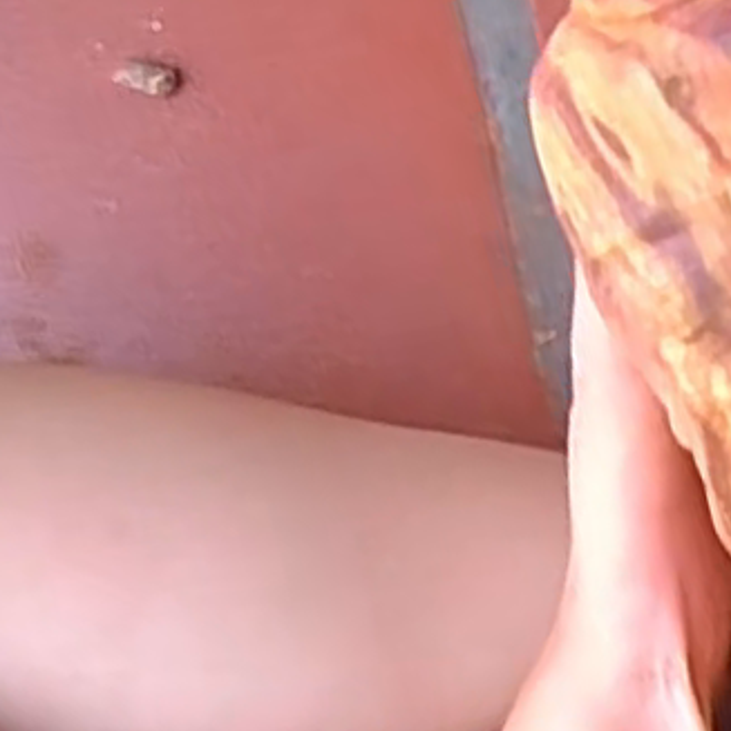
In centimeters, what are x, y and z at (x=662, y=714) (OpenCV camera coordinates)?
(4.3, 5.1, 20.4)

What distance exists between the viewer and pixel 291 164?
418 mm

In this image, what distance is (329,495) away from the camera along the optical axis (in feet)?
0.962

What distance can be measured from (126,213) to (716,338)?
260 millimetres

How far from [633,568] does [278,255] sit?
228 mm

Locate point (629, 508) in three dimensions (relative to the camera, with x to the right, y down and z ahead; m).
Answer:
(0.039, 0.021, 0.210)

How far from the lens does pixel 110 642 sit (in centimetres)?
28.4

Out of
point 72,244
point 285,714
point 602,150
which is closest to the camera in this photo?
point 602,150

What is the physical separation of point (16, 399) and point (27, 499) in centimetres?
2.8

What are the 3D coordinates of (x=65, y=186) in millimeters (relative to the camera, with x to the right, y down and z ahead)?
(-87, -51, 422)

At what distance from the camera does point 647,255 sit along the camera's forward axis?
192 millimetres

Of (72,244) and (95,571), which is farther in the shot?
(72,244)

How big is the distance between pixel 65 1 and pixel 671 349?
28.8 centimetres

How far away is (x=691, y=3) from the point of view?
17.2 centimetres

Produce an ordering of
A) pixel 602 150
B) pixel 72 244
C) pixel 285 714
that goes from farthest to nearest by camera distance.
pixel 72 244 → pixel 285 714 → pixel 602 150

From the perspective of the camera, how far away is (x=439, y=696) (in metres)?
0.295

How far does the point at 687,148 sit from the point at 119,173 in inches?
10.30

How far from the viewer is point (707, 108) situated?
0.177 m

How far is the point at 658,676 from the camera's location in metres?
0.205

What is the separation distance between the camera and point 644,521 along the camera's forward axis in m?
0.209

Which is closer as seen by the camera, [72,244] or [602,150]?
[602,150]
